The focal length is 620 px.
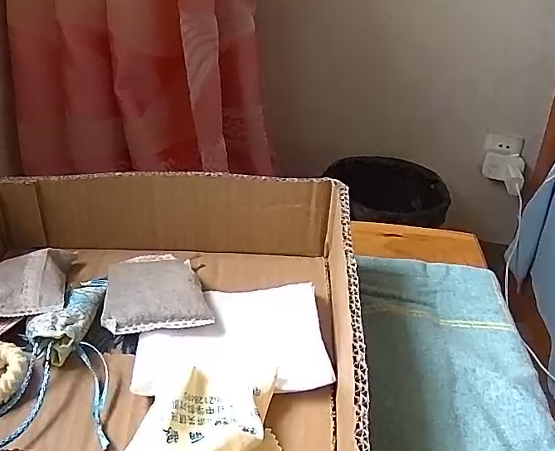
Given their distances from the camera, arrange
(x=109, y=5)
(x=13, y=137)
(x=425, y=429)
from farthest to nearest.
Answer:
(x=13, y=137) > (x=109, y=5) > (x=425, y=429)

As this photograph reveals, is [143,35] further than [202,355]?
Yes

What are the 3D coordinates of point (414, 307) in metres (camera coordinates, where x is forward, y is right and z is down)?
(0.420, 0.095, 0.055)

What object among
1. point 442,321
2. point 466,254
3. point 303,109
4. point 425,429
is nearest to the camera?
point 425,429

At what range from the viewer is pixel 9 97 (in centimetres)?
84.3

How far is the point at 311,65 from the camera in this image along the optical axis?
3.984 feet

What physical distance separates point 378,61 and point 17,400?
3.460ft

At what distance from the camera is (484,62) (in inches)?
47.12

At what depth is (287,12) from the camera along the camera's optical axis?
45.71 inches

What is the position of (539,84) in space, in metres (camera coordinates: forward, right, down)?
(1.212, 0.547, -0.323)

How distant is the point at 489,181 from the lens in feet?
4.343

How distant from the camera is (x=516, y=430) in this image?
0.331 metres

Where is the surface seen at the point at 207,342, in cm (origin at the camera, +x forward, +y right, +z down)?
(34.7, -4.0, 6.6)

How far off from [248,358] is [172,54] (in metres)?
0.606

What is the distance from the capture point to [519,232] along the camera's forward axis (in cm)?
114.3

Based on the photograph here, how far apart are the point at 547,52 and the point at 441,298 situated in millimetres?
962

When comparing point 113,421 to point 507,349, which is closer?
point 113,421

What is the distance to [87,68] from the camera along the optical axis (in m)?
0.808

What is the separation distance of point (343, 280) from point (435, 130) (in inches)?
40.21

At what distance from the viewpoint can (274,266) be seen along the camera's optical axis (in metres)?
0.433

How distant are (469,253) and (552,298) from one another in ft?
2.037

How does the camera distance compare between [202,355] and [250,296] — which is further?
[250,296]

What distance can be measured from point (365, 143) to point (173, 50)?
575 millimetres
